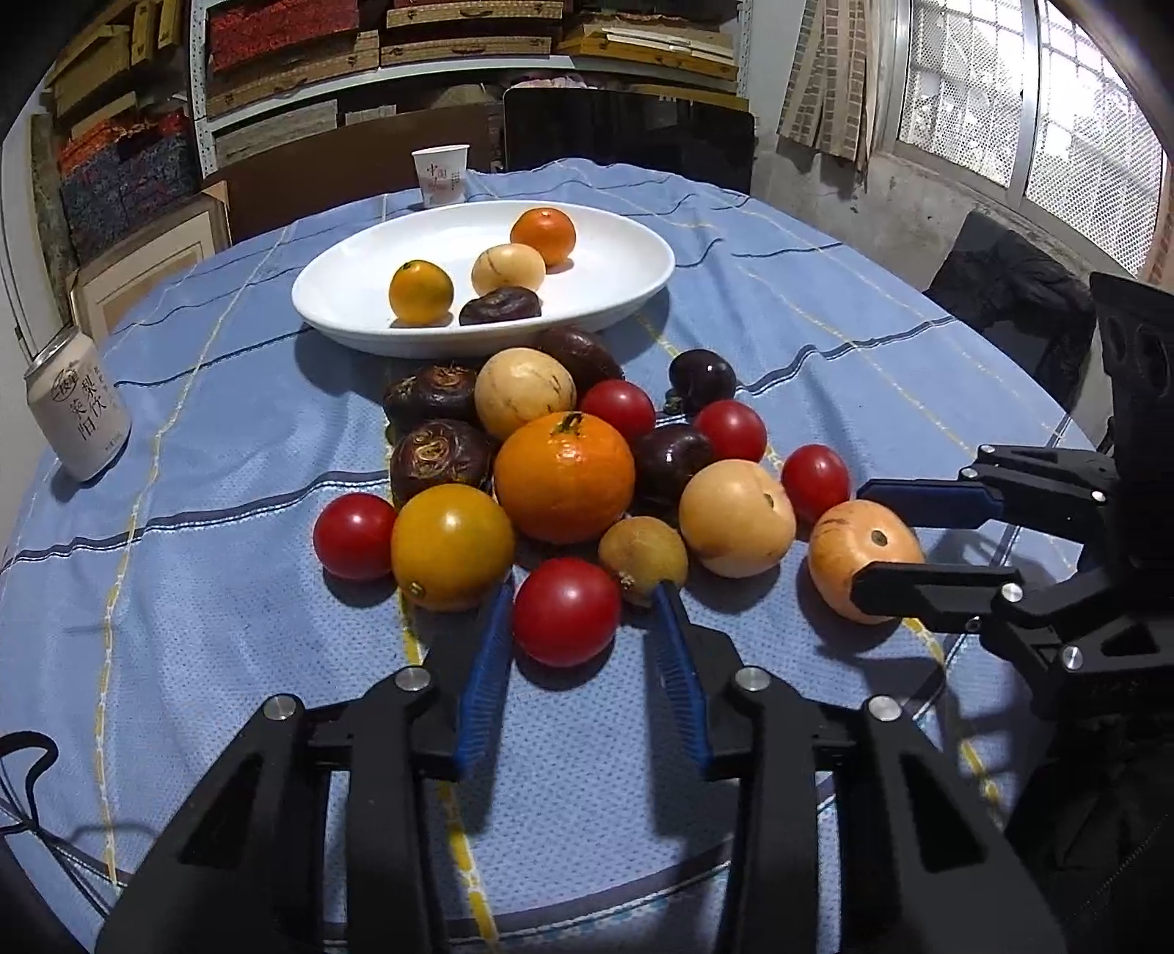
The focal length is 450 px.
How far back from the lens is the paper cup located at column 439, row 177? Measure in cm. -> 43.8
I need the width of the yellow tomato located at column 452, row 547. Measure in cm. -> 3.6
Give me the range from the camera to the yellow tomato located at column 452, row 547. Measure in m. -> 0.118
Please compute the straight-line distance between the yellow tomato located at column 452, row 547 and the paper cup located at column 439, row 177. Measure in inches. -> 20.6
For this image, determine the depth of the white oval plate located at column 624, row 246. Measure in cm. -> 30.9
